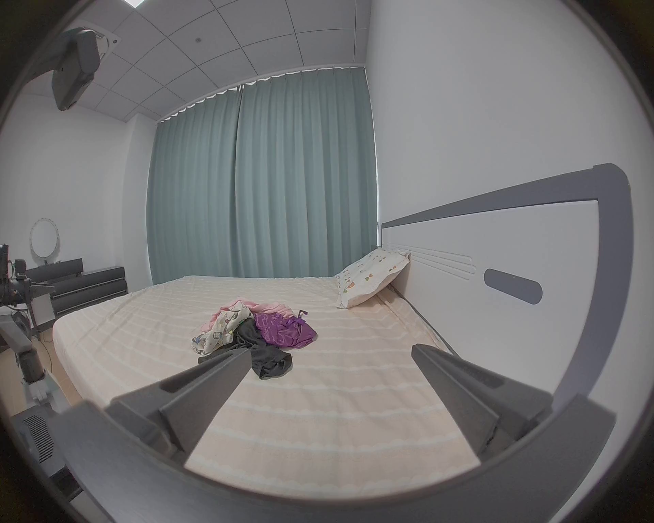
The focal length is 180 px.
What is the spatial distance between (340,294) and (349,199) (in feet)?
3.800

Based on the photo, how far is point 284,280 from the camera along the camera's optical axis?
1.482 metres

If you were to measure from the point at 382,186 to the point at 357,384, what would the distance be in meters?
1.461

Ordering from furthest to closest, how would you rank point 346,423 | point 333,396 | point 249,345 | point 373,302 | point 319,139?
point 319,139, point 373,302, point 249,345, point 333,396, point 346,423

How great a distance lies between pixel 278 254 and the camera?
1.902 metres

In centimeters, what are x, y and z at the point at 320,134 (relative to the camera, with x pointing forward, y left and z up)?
(166.1, 6.2, 138.3)

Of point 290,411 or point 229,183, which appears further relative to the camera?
point 229,183

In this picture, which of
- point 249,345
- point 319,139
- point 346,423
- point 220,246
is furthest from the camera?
point 220,246

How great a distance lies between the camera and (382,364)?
1.468 feet

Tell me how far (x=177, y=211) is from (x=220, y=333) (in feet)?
7.891

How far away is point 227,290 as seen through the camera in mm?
1189

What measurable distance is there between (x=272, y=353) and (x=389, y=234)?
105.1cm

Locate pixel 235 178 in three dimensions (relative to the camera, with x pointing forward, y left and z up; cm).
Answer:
(181.2, 106.1, 97.9)

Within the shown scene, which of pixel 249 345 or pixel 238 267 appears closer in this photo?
pixel 249 345

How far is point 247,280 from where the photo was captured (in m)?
1.516

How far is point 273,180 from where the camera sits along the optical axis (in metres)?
1.786

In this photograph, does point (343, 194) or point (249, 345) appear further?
point (343, 194)

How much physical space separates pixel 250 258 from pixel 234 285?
2.153ft

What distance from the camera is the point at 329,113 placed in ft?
5.294

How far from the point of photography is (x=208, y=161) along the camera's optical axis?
179.8 cm

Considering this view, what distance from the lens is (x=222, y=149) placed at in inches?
69.36

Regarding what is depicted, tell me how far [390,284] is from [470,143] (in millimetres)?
898

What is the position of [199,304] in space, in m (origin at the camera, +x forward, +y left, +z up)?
(0.891, 0.752, -0.254)
